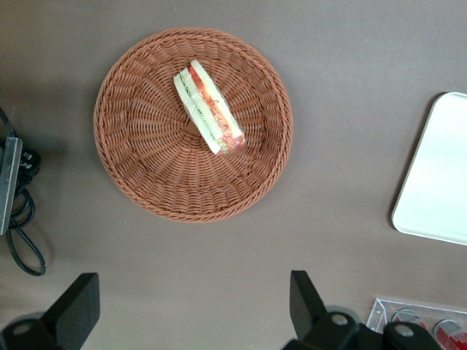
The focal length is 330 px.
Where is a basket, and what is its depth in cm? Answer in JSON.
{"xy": [144, 153], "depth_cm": 54.0}
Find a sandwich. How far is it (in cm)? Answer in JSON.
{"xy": [209, 108], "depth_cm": 44.4}
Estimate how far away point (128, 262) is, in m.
0.592
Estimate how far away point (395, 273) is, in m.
0.639
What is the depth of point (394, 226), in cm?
60.9
